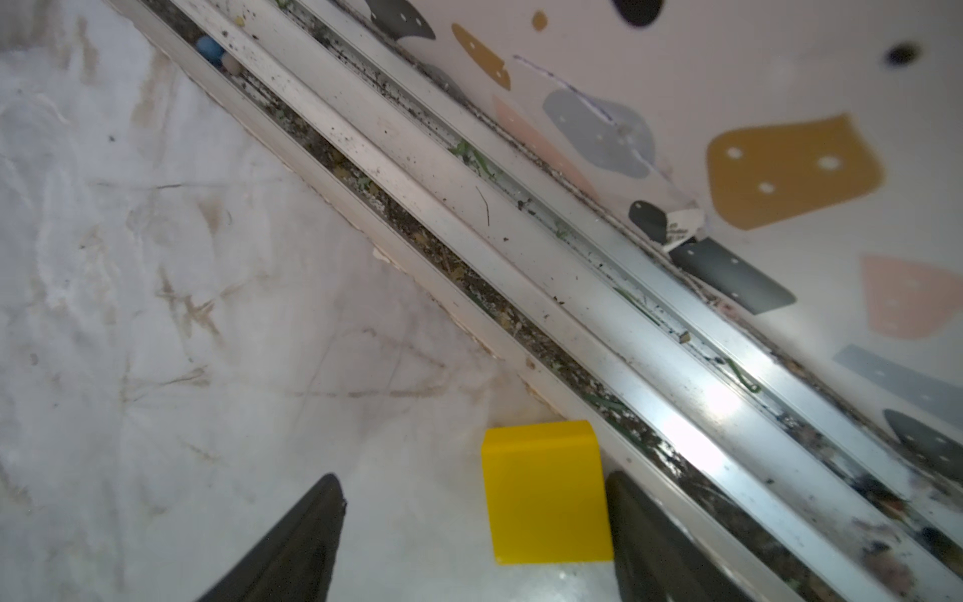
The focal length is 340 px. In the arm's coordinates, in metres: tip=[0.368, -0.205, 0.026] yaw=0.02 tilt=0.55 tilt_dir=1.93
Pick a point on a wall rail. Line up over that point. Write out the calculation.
Wall rail: at (520, 291)
Spot straight below the gripper: (476, 475)
Gap right in the image ≈ 0.013 m
Gap up in the image ≈ 0.054 m
Image right, in the arm's axes = (cos(yaw), sin(yaw)) = (cos(0.02), sin(0.02)) = (1.000, 0.020)
Image up, in the arm's axes = (-sin(yaw), cos(yaw)) = (-0.020, 1.000)
Move = gap right × image right + gap up × image up = 0.013 × (1.000, 0.020) + 0.054 × (-0.020, 1.000) = (0.012, 0.054) m
New position = tip + move = (0.368, -0.205) + (0.012, 0.054) = (0.380, -0.151) m
Distance to move = √(0.012² + 0.054²) = 0.055 m
Lined up before moving (within 0.02 m)? 0.055 ≥ 0.02, so no
